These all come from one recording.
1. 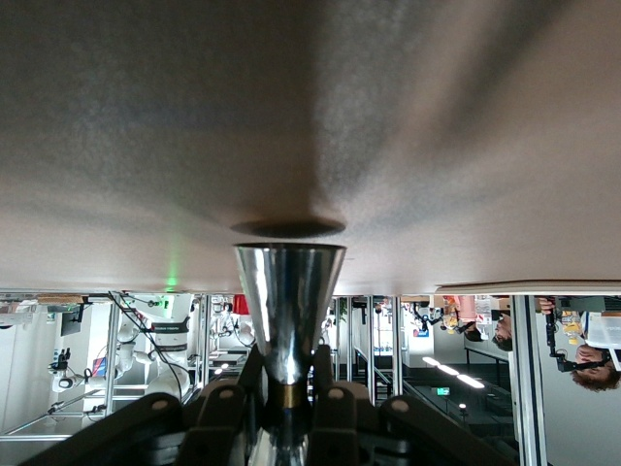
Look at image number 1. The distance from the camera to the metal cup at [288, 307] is 0.120 m.
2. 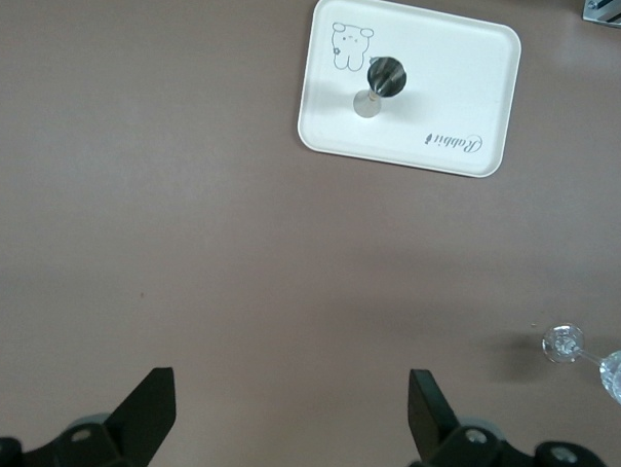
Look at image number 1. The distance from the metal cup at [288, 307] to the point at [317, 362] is 0.034 m.
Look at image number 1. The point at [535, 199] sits 0.095 m from the camera.
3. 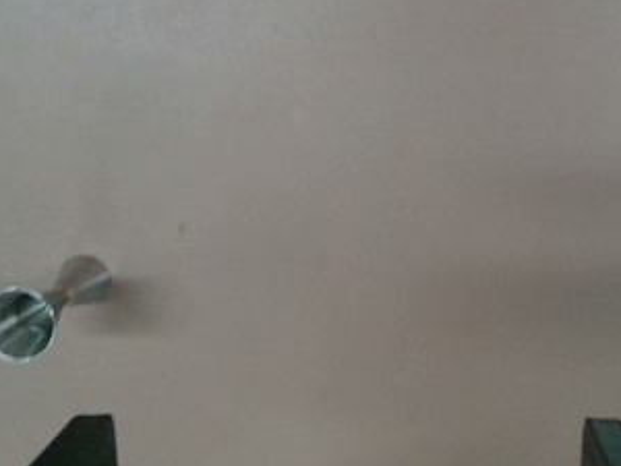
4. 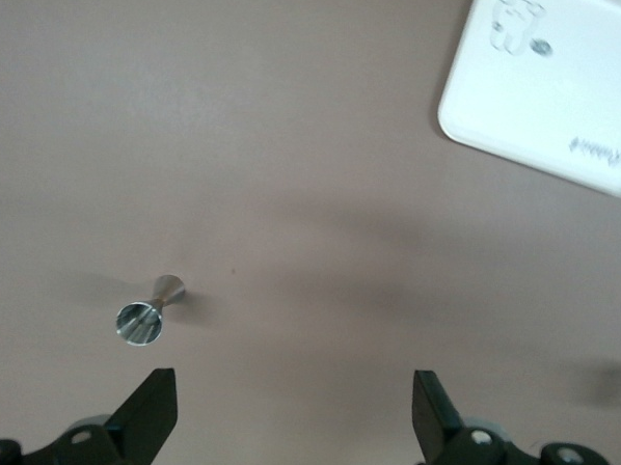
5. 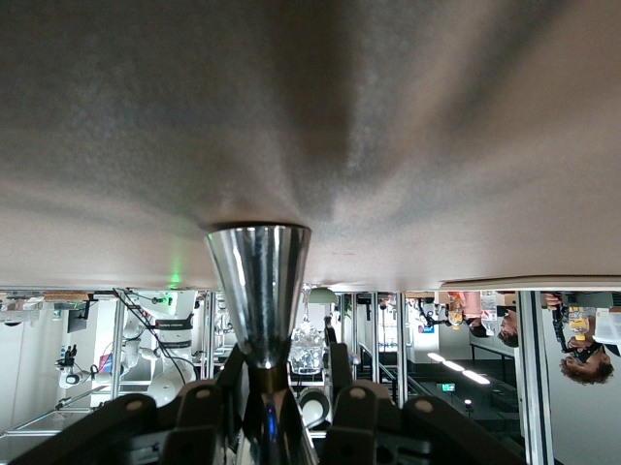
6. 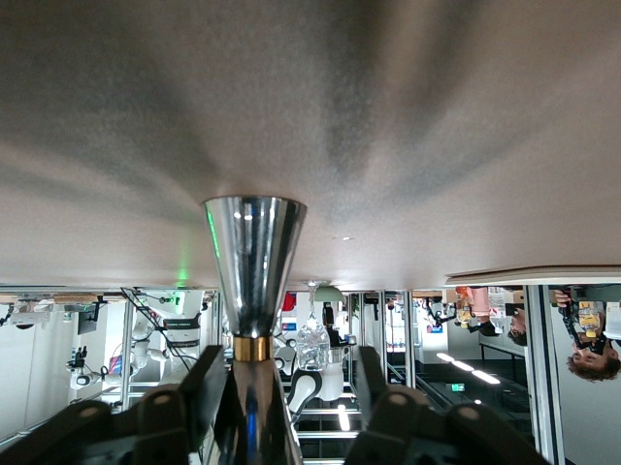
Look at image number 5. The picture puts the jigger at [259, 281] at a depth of 0.125 m.
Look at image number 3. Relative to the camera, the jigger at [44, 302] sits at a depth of 0.547 m.
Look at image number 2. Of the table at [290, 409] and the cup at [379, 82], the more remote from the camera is the table.
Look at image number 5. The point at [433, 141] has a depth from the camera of 0.062 m.
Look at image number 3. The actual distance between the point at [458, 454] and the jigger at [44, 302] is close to 0.333 m.
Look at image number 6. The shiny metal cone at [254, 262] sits 0.131 m from the camera.
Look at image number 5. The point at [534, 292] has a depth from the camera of 0.843 m.
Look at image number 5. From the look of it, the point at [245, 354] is 0.132 m from the camera.
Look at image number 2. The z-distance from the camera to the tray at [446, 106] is 0.587 m.
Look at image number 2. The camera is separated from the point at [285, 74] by 0.572 m.
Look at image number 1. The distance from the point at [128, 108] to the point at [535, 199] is 0.093 m.
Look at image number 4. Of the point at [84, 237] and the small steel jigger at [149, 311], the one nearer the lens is the small steel jigger at [149, 311].
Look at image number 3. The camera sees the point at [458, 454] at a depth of 0.646 m.
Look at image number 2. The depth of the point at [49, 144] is 0.558 m.
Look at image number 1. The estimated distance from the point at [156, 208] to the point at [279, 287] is 0.043 m.
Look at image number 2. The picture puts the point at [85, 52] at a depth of 0.552 m.
